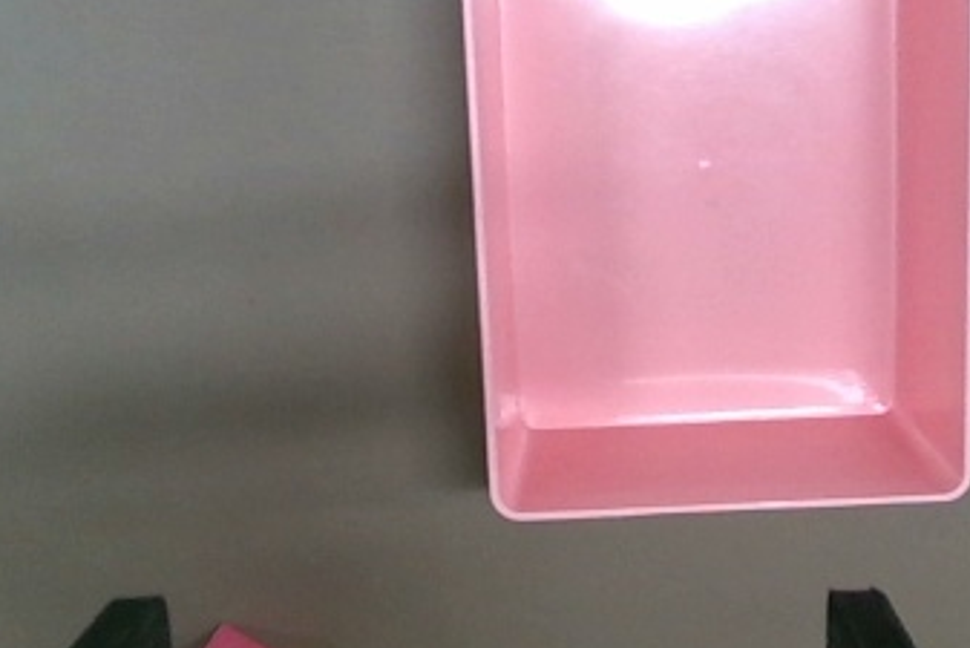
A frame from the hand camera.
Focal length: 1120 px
Prompt: the depth at the pink tray at [485, 203]? I need it in centimetres.
Response: 56.4 centimeters

Prompt: aim check on the pink tray at [485, 203], tolerance 2 centimeters
Response: no

